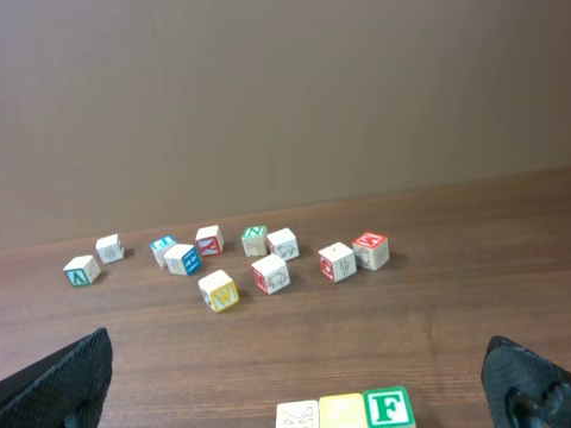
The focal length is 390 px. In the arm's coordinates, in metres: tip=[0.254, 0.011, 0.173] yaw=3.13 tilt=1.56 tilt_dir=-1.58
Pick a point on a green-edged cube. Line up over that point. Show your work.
Green-edged cube: pixel (387, 402)
Spot straight below the gripper: below the picture
Error right in the picture ≈ 0.032 m
Error up in the picture ≈ 0.105 m
Picture right, in the arm's axes = (cos(yaw), sin(yaw)) = (cos(3.13), sin(3.13)) = (-1.000, 0.012)
Picture up, in the arm's axes = (-sin(yaw), cos(yaw)) = (-0.012, -1.000)
Move = error right × picture right + error up × picture up = 0.032 × (-1.000, 0.012) + 0.105 × (-0.012, -1.000) = (-0.033, -0.105) m
Goal = tip + move = (0.254, 0.011) + (-0.033, -0.105) = (0.221, -0.094) m
Distance to move = √((-0.033)² + (-0.105)²) = 0.110 m
Lined up before the move (within 0.02 m)? 0.110 ≥ 0.02, so no
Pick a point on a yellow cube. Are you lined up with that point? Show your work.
Yellow cube: pixel (342, 408)
Spot straight below the gripper: below the picture
Error right in the picture ≈ 0.002 m
Error up in the picture ≈ 0.104 m
Picture right, in the arm's axes = (cos(yaw), sin(yaw)) = (cos(3.13), sin(3.13)) = (-1.000, 0.012)
Picture up, in the arm's axes = (-sin(yaw), cos(yaw)) = (-0.012, -1.000)
Move = error right × picture right + error up × picture up = 0.002 × (-1.000, 0.012) + 0.104 × (-0.012, -1.000) = (-0.003, -0.104) m
Goal = tip + move = (0.254, 0.011) + (-0.003, -0.104) = (0.251, -0.093) m
Distance to move = √((-0.003)² + (-0.104)²) = 0.104 m
Lined up (within 0.02 m)? 0.104 ≥ 0.02, so no
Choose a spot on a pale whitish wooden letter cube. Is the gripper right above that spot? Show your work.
Pale whitish wooden letter cube: pixel (337, 256)
Spot straight below the gripper: below the picture
Error right in the picture ≈ 0.014 m
Error up in the picture ≈ 0.295 m
Picture right, in the arm's axes = (cos(yaw), sin(yaw)) = (cos(3.13), sin(3.13)) = (-1.000, 0.012)
Picture up, in the arm's axes = (-sin(yaw), cos(yaw)) = (-0.012, -1.000)
Move = error right × picture right + error up × picture up = 0.014 × (-1.000, 0.012) + 0.295 × (-0.012, -1.000) = (-0.018, -0.295) m
Goal = tip + move = (0.254, 0.011) + (-0.018, -0.295) = (0.236, -0.284) m
Distance to move = √((-0.018)² + (-0.295)²) = 0.296 m
Lined up (within 0.02 m)? 0.296 ≥ 0.02, so no
